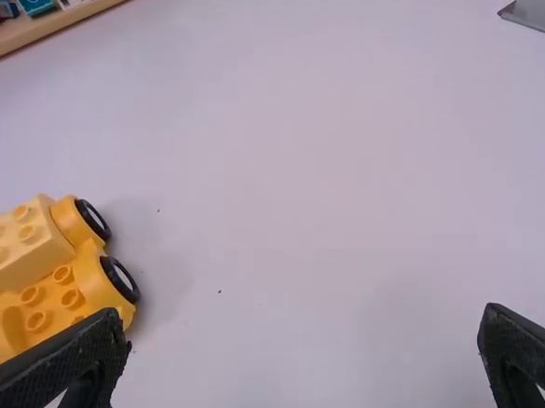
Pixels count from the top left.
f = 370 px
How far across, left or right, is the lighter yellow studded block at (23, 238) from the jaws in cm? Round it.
left by 13cm
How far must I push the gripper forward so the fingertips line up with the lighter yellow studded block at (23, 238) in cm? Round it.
7cm
